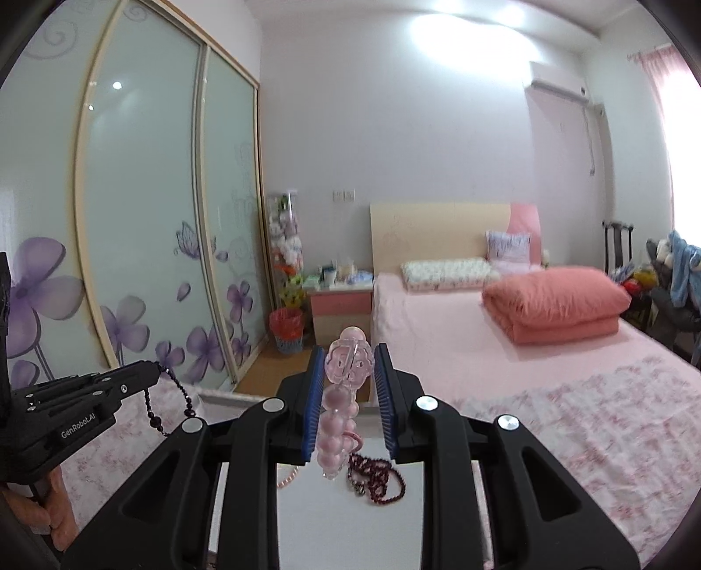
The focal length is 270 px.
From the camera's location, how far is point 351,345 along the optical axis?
122mm

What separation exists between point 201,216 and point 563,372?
5.932ft

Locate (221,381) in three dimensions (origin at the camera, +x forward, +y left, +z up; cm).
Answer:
(141.8, 76.8, -57.9)

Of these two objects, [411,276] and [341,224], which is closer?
[411,276]

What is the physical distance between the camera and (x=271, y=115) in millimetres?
1898

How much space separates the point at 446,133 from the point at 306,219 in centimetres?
134.7

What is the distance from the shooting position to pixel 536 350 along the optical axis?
2.880 feet

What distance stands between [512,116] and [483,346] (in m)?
2.057

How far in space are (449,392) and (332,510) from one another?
26.84 inches

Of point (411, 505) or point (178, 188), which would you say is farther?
point (178, 188)

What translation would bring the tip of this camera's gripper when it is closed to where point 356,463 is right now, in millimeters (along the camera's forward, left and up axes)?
(95, -6, -139)

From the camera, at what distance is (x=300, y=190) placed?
2.048 m

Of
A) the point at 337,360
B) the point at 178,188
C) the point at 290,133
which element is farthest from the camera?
the point at 290,133

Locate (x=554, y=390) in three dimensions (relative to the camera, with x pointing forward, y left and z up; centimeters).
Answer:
(28.2, -29.1, -15.1)

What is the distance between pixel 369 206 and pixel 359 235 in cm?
23.8

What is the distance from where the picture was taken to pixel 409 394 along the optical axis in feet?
0.271

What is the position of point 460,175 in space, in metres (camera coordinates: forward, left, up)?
(1.901, -0.875, 0.871)

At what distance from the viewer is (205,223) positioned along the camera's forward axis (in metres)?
1.302

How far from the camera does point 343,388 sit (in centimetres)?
11.5

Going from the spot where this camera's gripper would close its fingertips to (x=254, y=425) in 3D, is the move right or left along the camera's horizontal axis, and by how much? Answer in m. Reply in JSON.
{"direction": "left", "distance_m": 0.028}

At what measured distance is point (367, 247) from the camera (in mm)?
2117

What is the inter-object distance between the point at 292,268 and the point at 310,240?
0.947ft

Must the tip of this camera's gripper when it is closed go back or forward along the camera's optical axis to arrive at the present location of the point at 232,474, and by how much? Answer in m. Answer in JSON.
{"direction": "back", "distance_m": 0.082}

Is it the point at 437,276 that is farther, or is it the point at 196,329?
the point at 437,276

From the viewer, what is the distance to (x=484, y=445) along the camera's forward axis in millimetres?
60

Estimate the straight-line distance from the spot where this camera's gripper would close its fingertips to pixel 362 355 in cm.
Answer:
1.1

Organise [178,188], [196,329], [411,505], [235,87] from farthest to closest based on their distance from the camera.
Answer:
[235,87]
[196,329]
[178,188]
[411,505]
